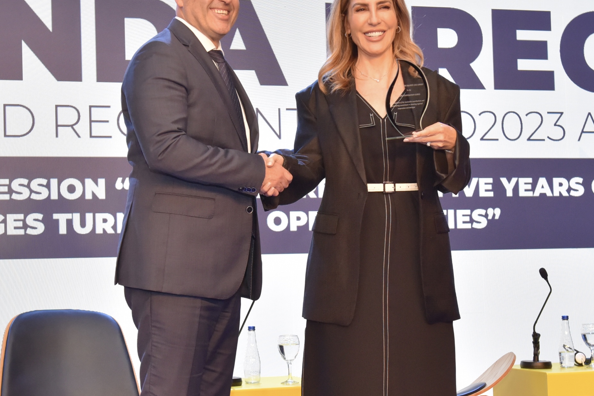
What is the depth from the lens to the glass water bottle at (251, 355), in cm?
416.0
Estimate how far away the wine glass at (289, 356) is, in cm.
416.0
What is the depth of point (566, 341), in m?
4.39
